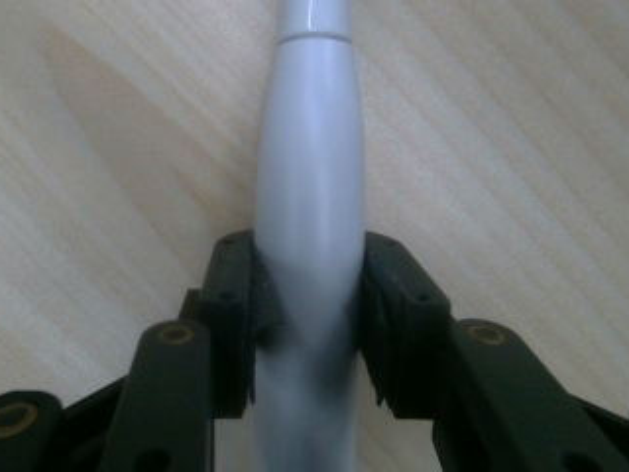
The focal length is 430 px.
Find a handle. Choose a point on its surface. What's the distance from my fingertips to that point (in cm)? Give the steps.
Where the fingertips would meet: pixel (298, 260), depth ≈ 11.2 cm
Handle: pixel (311, 148), depth ≈ 8.2 cm
Forward = object depth - fingertip depth = 8.2 - 11.2 = -3.0 cm
Right of the fingertips ≈ 0.0 cm
Down from the fingertips ≈ -2.3 cm
Distance = sqrt(forward^2 + right^2 + down^2) = sqrt((-3.0)^2 + 0.0^2 + (-2.3)^2) = 3.8 cm
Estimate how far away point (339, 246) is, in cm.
8.5
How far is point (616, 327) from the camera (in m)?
0.119
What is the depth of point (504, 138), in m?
0.111
